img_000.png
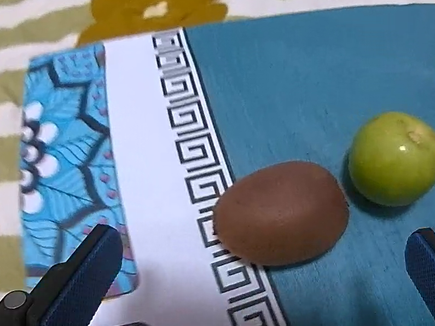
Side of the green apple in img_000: right.
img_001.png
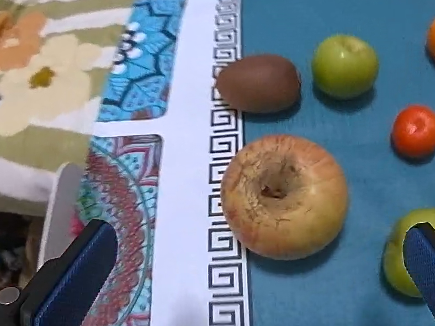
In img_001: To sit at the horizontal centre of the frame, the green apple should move left.
